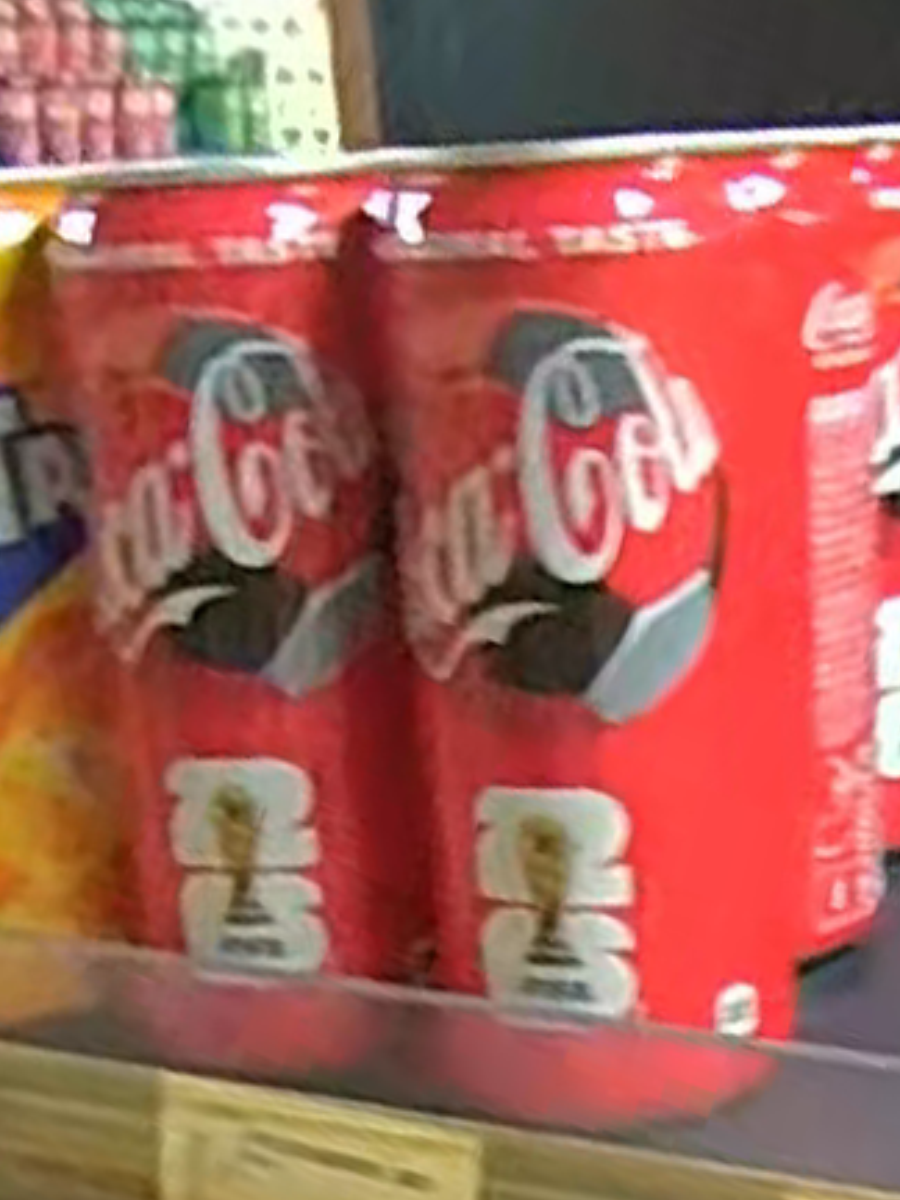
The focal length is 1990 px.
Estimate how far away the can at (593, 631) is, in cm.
35.0
